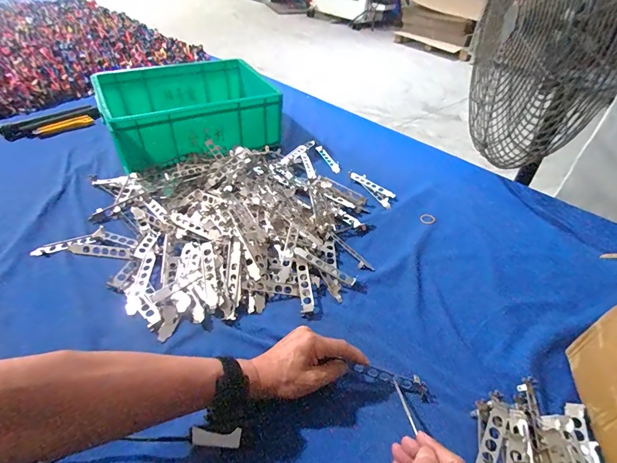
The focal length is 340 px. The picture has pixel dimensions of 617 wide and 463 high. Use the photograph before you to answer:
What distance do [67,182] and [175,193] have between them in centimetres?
26.0

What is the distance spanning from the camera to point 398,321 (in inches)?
21.03

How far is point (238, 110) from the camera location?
83.5cm

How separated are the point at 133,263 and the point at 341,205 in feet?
1.36

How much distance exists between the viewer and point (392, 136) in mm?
1014

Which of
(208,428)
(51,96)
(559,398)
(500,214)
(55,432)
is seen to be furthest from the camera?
(51,96)

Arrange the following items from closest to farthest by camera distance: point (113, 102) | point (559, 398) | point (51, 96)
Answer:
point (559, 398) → point (113, 102) → point (51, 96)

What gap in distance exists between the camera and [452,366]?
1.565ft

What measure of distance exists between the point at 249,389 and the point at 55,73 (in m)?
1.34

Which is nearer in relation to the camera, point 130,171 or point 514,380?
point 514,380

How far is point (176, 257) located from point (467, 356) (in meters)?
0.49

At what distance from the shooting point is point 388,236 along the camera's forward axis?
68.8cm

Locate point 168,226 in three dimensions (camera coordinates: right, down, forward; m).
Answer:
(-0.265, -0.010, 0.651)

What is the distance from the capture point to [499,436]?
0.41 meters

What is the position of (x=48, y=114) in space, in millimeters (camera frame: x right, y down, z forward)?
(-771, -349, 1018)

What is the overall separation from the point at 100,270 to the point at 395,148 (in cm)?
75.9

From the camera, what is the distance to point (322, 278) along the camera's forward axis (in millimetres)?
588

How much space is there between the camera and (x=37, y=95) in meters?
1.11

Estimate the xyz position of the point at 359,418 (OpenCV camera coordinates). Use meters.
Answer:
(0.063, 0.233, 0.430)

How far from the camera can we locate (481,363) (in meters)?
0.48

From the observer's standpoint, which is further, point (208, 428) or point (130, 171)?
point (130, 171)

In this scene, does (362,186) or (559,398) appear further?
(362,186)

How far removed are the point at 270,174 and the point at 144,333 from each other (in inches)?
17.40
